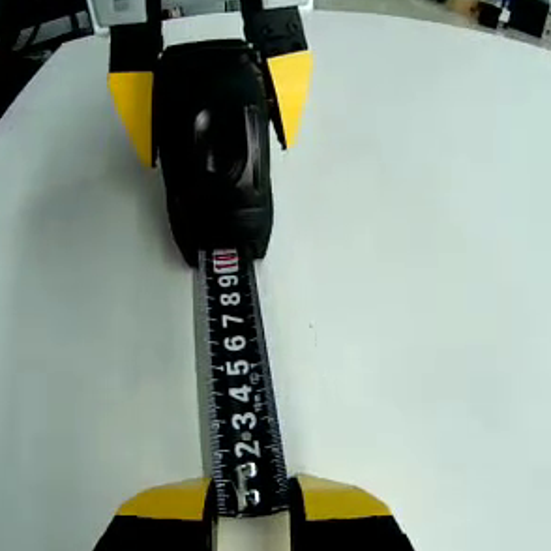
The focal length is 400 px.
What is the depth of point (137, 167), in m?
0.23
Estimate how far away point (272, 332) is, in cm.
16.1
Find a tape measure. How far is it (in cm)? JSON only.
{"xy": [250, 475], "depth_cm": 11.3}
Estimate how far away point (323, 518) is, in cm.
8.2
